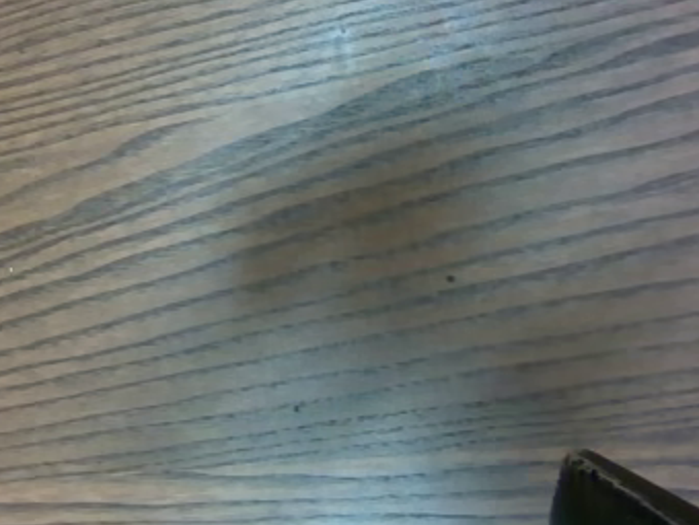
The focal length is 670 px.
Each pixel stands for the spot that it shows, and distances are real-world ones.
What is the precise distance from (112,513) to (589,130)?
0.675 feet

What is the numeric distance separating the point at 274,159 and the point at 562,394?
114mm

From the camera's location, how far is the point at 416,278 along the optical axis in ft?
0.705

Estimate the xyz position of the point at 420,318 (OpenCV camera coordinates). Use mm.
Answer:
(21, 17, 217)

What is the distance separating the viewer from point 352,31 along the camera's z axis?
0.658 feet

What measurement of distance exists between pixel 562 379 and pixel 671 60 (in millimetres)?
96

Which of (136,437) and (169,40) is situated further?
(136,437)

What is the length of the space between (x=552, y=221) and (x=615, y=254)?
20mm

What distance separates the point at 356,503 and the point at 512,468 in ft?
0.169

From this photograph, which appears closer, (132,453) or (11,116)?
(11,116)

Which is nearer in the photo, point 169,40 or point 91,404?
point 169,40

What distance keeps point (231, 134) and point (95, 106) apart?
47mm

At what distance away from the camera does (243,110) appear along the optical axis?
0.677ft

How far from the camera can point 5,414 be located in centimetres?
23.3

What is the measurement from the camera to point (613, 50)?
199 mm

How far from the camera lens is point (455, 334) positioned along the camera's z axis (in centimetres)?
21.8

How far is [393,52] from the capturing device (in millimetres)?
201

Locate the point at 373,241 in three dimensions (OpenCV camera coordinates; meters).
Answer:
(0.006, -0.007, 0.213)

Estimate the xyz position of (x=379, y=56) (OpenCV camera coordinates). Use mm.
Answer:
(8, -61, 202)

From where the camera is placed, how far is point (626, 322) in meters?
0.214

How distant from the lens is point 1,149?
0.698ft
